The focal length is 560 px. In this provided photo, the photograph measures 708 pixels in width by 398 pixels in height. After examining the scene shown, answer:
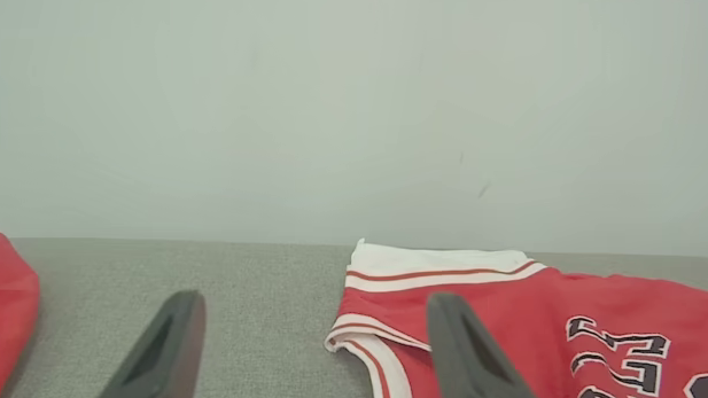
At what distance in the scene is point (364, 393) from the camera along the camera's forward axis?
0.285 m

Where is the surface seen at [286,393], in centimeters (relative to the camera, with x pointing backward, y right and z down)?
(-28.0, -3.5, 10.1)

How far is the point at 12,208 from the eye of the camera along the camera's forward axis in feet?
1.976

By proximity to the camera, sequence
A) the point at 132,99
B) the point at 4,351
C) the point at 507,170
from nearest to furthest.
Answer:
the point at 4,351 < the point at 132,99 < the point at 507,170

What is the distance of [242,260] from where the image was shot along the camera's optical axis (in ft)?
1.401

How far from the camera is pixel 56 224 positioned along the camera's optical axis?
61.5cm

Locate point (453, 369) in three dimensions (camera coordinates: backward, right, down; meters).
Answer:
(-0.091, 0.016, 0.028)

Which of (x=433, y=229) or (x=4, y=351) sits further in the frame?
(x=433, y=229)

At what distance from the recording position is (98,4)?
21.62 inches

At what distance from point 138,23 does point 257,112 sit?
14.8 centimetres

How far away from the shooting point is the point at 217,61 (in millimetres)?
583

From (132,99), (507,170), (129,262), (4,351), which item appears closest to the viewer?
(4,351)

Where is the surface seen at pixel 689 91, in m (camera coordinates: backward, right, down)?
(-0.664, 0.366, -0.117)

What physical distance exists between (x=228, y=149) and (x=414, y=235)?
0.786ft

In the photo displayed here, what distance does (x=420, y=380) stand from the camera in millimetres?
286

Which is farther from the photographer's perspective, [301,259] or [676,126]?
[676,126]

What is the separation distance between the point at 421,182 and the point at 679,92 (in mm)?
296

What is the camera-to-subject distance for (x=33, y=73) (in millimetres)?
560

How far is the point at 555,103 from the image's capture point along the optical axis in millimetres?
648

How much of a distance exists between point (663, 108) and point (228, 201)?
0.496 metres

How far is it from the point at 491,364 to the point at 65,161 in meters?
0.610

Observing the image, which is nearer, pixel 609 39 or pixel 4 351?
pixel 4 351
